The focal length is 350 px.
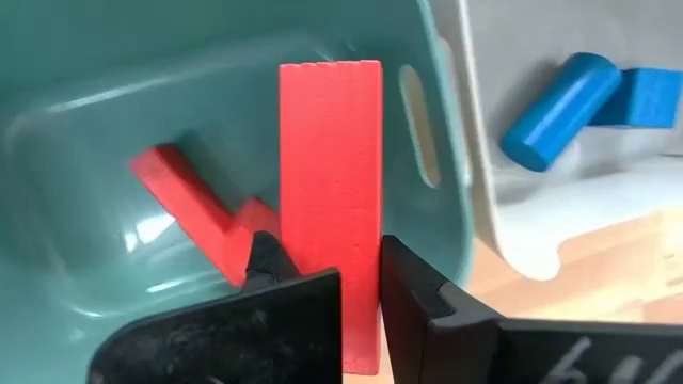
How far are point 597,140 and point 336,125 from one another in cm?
20.3

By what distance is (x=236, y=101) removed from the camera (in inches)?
6.86

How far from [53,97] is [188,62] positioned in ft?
0.208

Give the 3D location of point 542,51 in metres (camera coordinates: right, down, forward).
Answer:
(0.113, -0.082, 0.195)

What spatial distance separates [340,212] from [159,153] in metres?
0.111

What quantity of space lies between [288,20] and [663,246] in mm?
285

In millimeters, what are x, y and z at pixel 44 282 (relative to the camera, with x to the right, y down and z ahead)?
(-150, 43, 171)

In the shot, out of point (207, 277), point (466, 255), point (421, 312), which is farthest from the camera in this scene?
point (207, 277)

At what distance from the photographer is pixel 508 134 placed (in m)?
0.187

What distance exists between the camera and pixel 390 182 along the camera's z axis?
0.597 feet

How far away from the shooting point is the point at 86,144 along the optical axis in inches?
6.58

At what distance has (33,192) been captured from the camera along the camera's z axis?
0.546 feet

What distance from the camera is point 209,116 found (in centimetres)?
17.4

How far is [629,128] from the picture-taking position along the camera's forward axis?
20.3 cm

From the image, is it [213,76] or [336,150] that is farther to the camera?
[213,76]

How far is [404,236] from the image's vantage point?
0.171m

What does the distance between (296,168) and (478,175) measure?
0.229ft

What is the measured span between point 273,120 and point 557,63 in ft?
0.541

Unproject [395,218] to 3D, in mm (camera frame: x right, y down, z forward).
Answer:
(27, 12, 181)

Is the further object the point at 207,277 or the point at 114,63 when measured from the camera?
the point at 207,277

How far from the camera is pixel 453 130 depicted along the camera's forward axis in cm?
11.6

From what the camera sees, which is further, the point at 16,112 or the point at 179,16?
the point at 16,112

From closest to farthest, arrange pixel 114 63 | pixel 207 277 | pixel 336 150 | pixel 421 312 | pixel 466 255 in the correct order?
pixel 421 312 < pixel 336 150 < pixel 466 255 < pixel 114 63 < pixel 207 277
